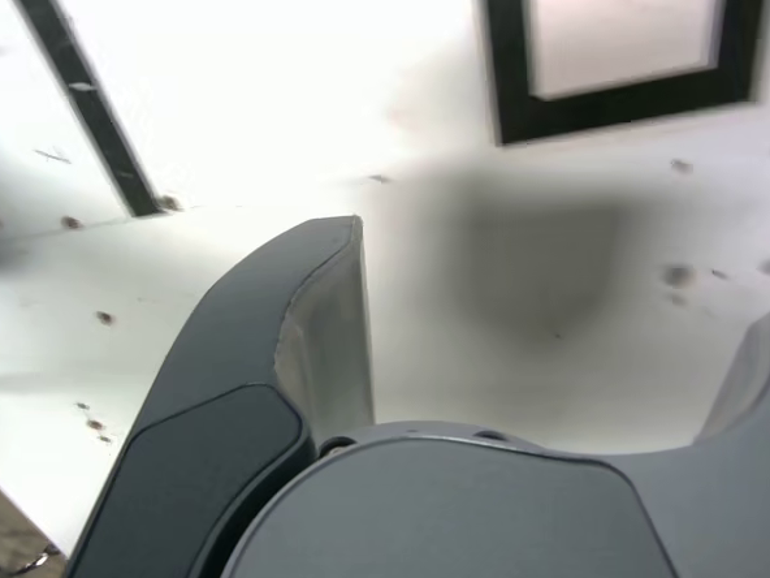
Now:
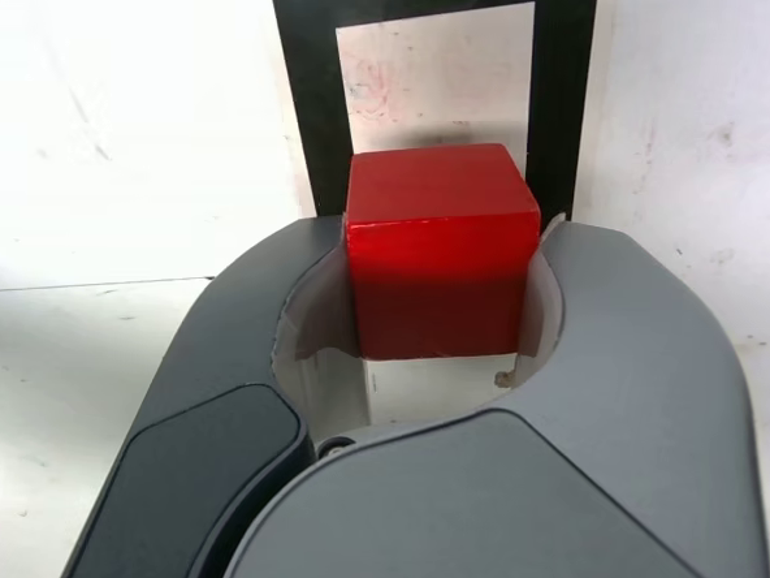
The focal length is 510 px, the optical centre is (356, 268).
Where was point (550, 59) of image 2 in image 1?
out of view
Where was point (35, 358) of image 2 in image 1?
[208, 281]
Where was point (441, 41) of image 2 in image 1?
out of view
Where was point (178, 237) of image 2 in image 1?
[354, 136]
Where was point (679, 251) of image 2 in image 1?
out of view
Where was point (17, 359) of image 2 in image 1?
[191, 284]
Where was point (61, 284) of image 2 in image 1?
[240, 198]
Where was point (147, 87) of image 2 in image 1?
out of view
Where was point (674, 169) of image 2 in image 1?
out of view
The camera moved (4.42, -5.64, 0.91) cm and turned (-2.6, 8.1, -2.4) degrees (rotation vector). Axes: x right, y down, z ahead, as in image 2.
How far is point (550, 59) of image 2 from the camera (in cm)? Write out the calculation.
Match in image 1: out of view, so can't triangulate
Estimated depth ≈ 16.1 cm
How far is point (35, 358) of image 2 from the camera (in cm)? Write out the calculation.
Match in image 1: (208, 281)
Lens distortion: small
With the camera's turn undone = (208, 281) rotated by (2.6, -8.1, 2.4) degrees = (126, 250)
Disparity in y = 250 - 358 = -108 px
Pixels from centre = 250 - 268 = -18 px
Depth = (focal length · move down - pixels from centre · move ahead) / disparity = (510 · (-5.64) - (-18) · 0.91) / (-108) = (-2876.4 - (-16.38)) / (-108) = -2860.02 / (-108) = 26.5 cm
